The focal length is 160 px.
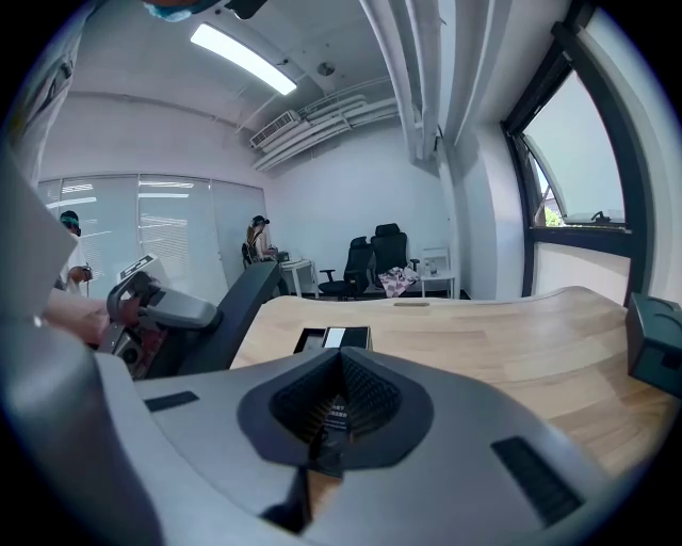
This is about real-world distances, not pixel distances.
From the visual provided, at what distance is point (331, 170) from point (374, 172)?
75.0 cm

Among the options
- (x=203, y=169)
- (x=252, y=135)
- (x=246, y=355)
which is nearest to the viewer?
(x=246, y=355)

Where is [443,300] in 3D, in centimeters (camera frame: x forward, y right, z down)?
(48.8, 34.8, 10.4)

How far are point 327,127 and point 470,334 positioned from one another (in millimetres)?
2979

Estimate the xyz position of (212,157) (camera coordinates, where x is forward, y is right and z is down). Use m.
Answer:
(1.964, -2.153, -1.887)

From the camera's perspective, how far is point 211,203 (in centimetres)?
208.7

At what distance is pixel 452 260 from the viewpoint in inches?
69.54

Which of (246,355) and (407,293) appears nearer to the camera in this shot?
(246,355)

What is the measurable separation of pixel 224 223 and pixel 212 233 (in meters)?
0.270

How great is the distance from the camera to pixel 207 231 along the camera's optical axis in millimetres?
2061

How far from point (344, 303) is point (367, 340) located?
0.418 meters

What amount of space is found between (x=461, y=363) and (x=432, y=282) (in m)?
2.242

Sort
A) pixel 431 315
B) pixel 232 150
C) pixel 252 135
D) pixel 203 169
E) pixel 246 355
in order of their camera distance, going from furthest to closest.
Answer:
pixel 252 135 > pixel 232 150 > pixel 203 169 > pixel 431 315 > pixel 246 355

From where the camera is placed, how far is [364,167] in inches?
90.33

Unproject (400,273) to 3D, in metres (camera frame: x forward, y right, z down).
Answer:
(1.959, 0.744, 0.050)

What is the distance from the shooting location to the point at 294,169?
9.205 ft

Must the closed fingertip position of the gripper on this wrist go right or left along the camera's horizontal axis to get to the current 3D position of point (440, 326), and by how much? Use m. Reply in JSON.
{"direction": "right", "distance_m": 0.253}

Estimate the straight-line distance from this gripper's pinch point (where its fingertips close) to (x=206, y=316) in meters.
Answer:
0.114

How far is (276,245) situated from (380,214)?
2162mm

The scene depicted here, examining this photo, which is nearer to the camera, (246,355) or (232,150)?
(246,355)

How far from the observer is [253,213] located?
2801mm

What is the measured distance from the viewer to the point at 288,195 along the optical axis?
2.928 metres

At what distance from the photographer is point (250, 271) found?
0.580ft

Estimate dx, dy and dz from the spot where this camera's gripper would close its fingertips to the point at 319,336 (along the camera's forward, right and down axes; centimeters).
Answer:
(15.5, -3.0, 6.0)

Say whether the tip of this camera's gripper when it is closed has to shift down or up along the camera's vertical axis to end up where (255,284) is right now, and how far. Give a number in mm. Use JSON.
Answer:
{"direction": "up", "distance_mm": 38}

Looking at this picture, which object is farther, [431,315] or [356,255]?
[356,255]

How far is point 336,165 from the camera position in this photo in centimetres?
247.0
